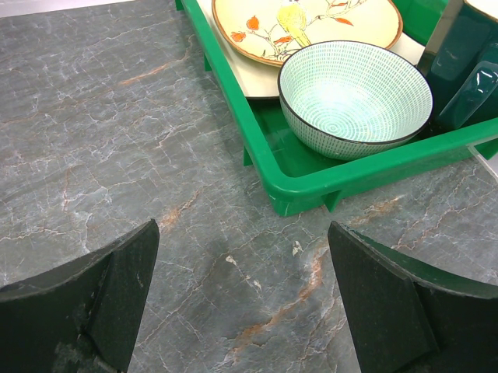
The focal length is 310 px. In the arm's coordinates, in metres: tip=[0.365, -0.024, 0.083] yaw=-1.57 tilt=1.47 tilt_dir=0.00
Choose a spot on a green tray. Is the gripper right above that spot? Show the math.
Green tray: pixel (301, 180)
Going straight down, the gripper lands at: (243, 276)
Gap right in the image ~ 0.033 m
Gap up in the image ~ 0.035 m
Image right, in the arm's axes = (cos(yaw), sin(yaw)) = (cos(-1.57), sin(-1.57)) = (0.001, -1.000)
Image up, in the arm's axes = (-sin(yaw), cos(yaw)) = (1.000, 0.001)
Move = gap right * image right + gap up * image up = 0.033 * (0.001, -1.000) + 0.035 * (1.000, 0.001) = (0.035, -0.033) m
New position = tip + move = (0.365, -0.024) + (0.035, -0.033) = (0.400, -0.057) m
Distance to move = sqrt(0.035**2 + (-0.033)**2) = 0.048 m
Lined up (within 0.02 m)? 0.048 >= 0.02, so no
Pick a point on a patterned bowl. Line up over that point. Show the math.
Patterned bowl: pixel (355, 100)
Going straight down, the gripper lands at: (243, 276)
Gap right in the image ~ 0.095 m
Gap up in the image ~ 0.141 m
Image right, in the arm's axes = (cos(yaw), sin(yaw)) = (cos(-1.57), sin(-1.57)) = (0.001, -1.000)
Image up, in the arm's axes = (-sin(yaw), cos(yaw)) = (1.000, 0.001)
Move = gap right * image right + gap up * image up = 0.095 * (0.001, -1.000) + 0.141 * (1.000, 0.001) = (0.141, -0.095) m
New position = tip + move = (0.365, -0.024) + (0.141, -0.095) = (0.506, -0.119) m
Distance to move = sqrt(0.141**2 + (-0.095)**2) = 0.170 m
Lined up already (within 0.02 m)? 0.170 >= 0.02, so no
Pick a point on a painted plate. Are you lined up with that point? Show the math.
Painted plate: pixel (267, 30)
Going straight down, the gripper lands at: (243, 276)
Gap right in the image ~ 0.025 m
Gap up in the image ~ 0.254 m
Image right, in the arm's axes = (cos(yaw), sin(yaw)) = (cos(-1.57), sin(-1.57)) = (0.001, -1.000)
Image up, in the arm's axes = (-sin(yaw), cos(yaw)) = (1.000, 0.001)
Move = gap right * image right + gap up * image up = 0.025 * (0.001, -1.000) + 0.254 * (1.000, 0.001) = (0.254, -0.025) m
New position = tip + move = (0.365, -0.024) + (0.254, -0.025) = (0.619, -0.049) m
Distance to move = sqrt(0.254**2 + (-0.025)**2) = 0.255 m
Lined up (within 0.02 m)? 0.255 >= 0.02, so no
